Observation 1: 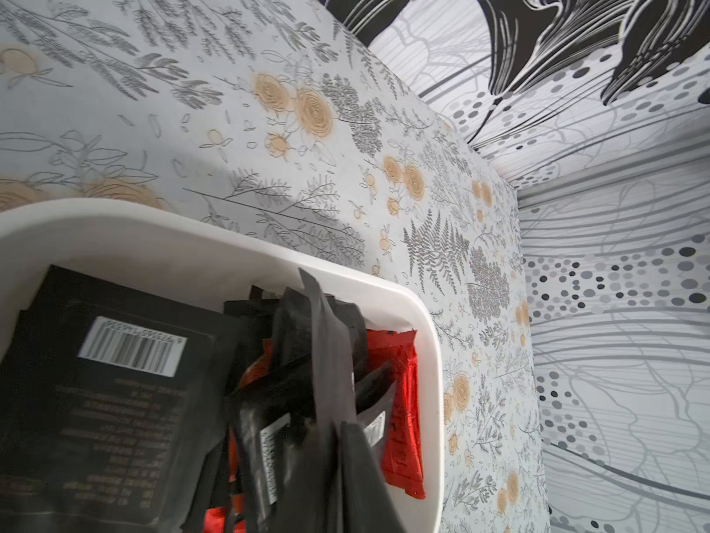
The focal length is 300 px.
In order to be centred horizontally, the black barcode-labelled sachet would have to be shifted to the right.
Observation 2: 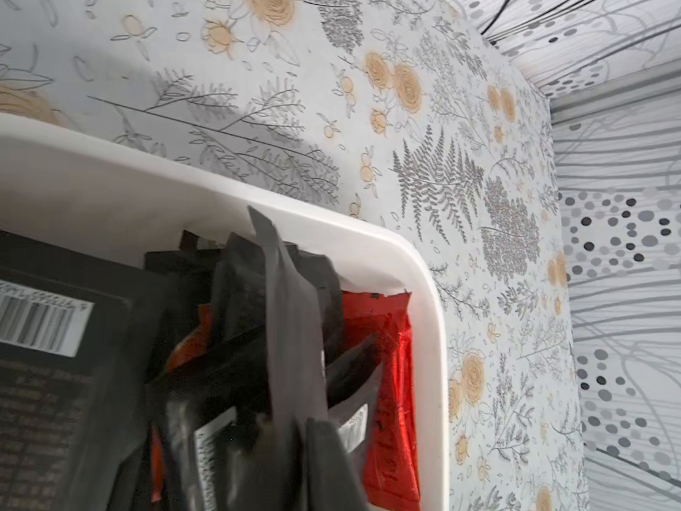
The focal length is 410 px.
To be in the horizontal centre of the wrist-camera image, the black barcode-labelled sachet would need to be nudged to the right.
